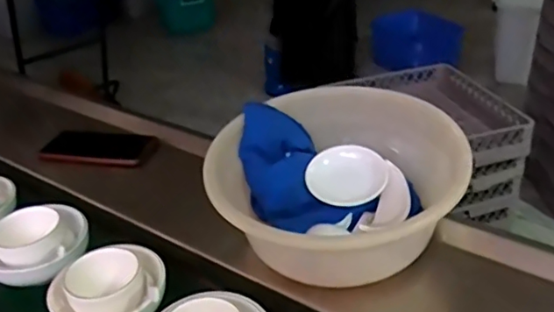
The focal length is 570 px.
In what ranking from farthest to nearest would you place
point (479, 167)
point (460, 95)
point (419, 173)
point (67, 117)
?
1. point (460, 95)
2. point (479, 167)
3. point (67, 117)
4. point (419, 173)

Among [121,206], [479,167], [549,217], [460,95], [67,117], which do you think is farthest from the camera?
[549,217]

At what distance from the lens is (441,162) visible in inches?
23.15

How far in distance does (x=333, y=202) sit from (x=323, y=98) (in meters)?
0.127

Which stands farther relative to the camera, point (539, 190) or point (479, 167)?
point (539, 190)

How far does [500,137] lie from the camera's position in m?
1.512

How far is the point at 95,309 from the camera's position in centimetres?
55.3

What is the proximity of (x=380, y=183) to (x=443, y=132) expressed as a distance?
9.1 centimetres

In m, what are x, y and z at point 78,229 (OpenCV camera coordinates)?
(-0.233, 0.086, 0.665)

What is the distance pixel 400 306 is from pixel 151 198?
0.399m

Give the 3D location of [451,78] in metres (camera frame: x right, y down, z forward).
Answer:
(0.567, -0.253, 1.851)

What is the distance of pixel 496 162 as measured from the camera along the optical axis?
1.550 meters

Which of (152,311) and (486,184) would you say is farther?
(486,184)

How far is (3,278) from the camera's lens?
0.622 metres

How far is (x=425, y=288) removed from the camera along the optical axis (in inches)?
22.66

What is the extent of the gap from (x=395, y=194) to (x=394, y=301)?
0.119 meters

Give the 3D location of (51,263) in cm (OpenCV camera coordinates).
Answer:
(-24.6, 11.7, 61.9)

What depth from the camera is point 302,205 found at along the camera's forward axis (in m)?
0.642

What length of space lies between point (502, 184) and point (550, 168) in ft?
1.552

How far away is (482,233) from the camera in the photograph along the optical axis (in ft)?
2.139

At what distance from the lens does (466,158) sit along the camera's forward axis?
0.549m

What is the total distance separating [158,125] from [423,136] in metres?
0.536

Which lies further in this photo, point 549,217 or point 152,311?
point 549,217
